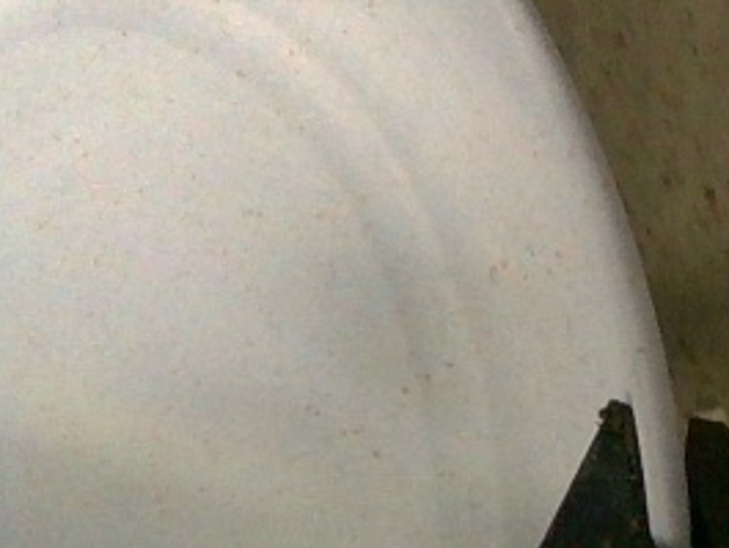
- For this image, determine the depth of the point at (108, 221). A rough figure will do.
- 14 centimeters.
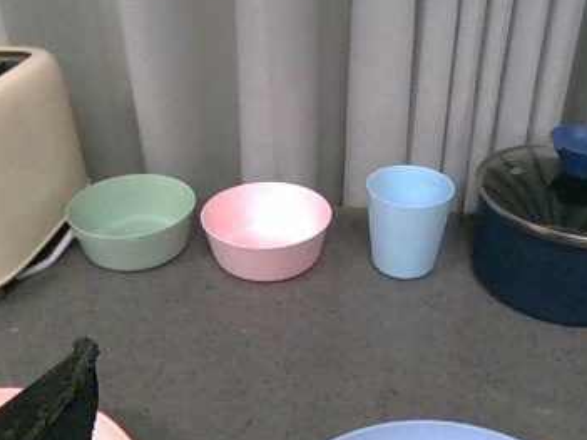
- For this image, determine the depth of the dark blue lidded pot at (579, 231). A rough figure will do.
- 49 centimeters.
